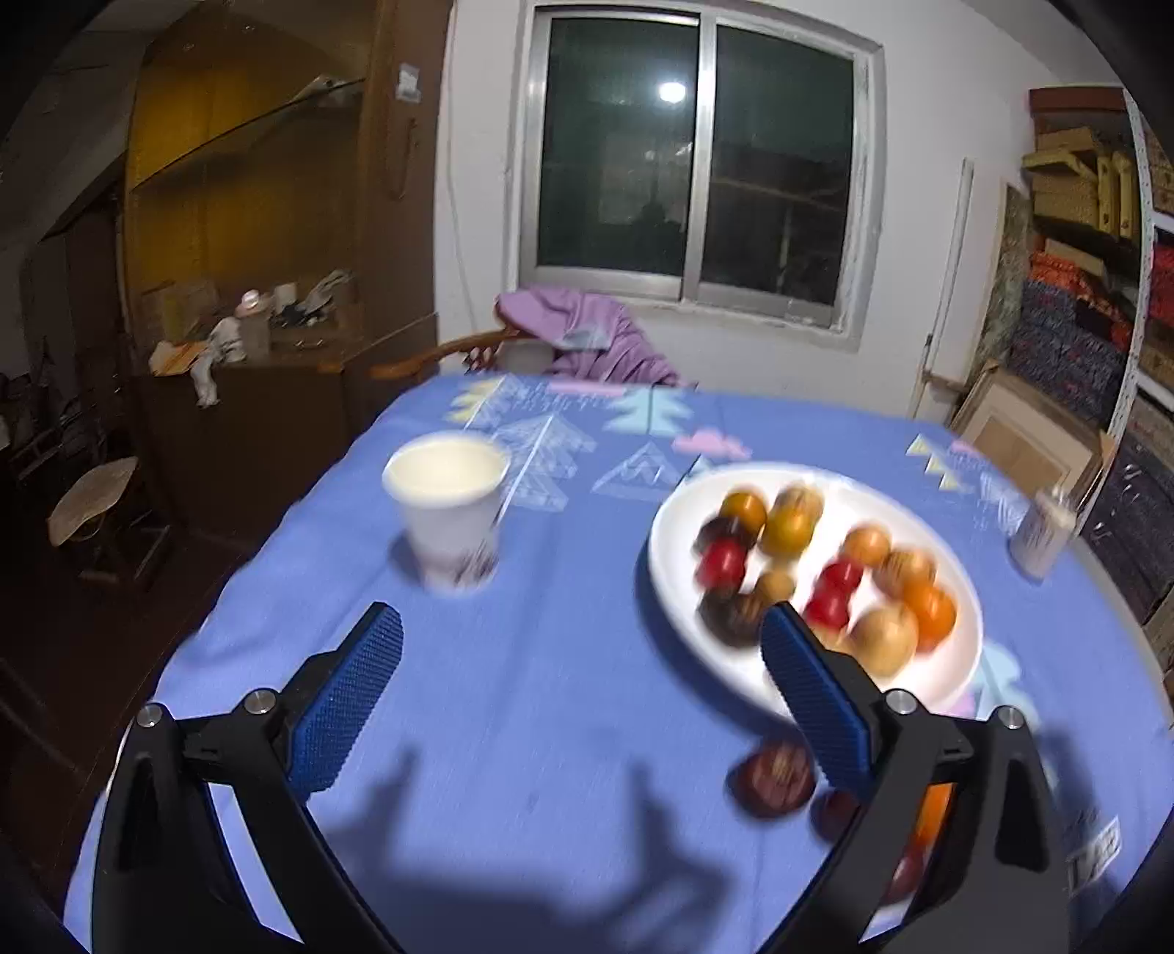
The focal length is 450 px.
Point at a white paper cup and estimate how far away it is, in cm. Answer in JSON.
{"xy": [446, 478], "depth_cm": 28.0}
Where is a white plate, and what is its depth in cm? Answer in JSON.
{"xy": [935, 677], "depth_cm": 20.0}
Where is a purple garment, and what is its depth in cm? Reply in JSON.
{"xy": [560, 316], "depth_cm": 106.7}
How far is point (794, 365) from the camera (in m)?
1.304
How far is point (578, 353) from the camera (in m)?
1.070
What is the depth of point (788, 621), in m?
0.097
